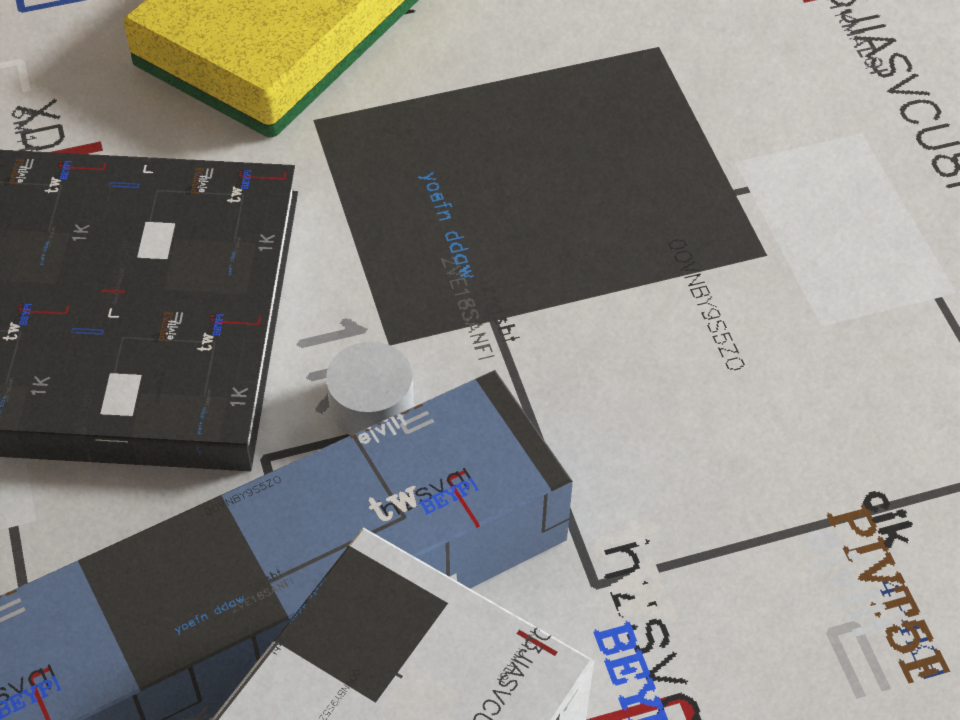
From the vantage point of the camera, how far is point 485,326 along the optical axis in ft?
1.912

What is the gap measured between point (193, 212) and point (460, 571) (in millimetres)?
171

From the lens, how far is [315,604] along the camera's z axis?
17.17 inches

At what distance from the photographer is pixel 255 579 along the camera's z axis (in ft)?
1.583

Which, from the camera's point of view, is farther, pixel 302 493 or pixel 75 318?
pixel 75 318

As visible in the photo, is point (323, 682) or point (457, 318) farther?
point (457, 318)

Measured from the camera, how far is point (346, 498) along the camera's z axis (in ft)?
1.636

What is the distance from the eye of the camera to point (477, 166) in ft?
2.055

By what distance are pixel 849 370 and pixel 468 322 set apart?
5.17 inches

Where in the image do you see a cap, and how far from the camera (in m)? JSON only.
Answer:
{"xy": [368, 385], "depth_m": 0.548}

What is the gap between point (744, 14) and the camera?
675 millimetres

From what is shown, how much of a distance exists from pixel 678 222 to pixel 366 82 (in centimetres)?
13.6

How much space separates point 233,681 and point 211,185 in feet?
0.635

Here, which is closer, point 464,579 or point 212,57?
point 464,579

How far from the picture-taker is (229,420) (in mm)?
541

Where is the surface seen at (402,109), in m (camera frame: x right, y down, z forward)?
(-0.030, -0.096, 0.643)

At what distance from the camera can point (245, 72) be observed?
620 mm

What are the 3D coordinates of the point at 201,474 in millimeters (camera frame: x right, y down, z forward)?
(-90, 37, 547)
